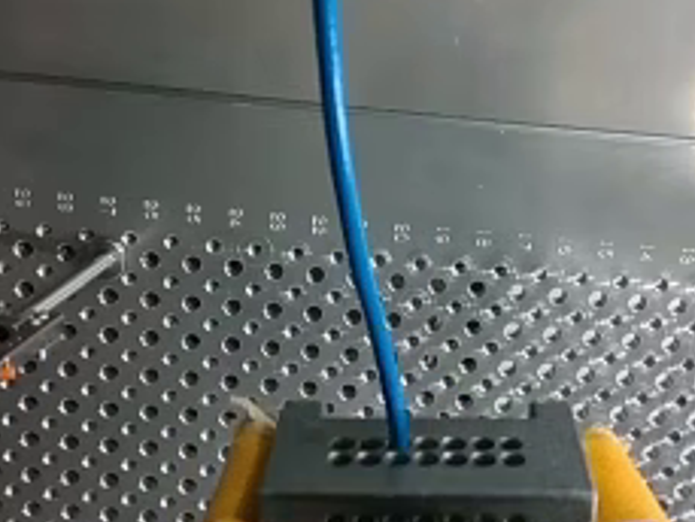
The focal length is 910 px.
Tell me if the surface at (593, 65) is nearer to the camera than 40 inches. Write 1 for yes and 0 for no.
1
I'd like the distance from the camera to the surface at (386, 98). Use inches.
Around 16.8 inches.
How far is it from the surface at (693, 95) over to the surface at (459, 268)? Use inches.
Around 5.3 inches.
Estimate the distance that separates the surface at (204, 453) and the surface at (271, 380). Use inches.
Around 2.1 inches.
Looking at this photo, what's the depth of the surface at (204, 453)? Use inches.
Around 18.7 inches.
Could you estimate how far the surface at (484, 402) is from the camera? Use inches.
Around 18.2 inches.
what depth is the surface at (693, 95) at
Use inches.
Around 16.5 inches.
For the log: distance between the surface at (484, 402) and the surface at (593, 65)? Use inches.
Around 6.8 inches.
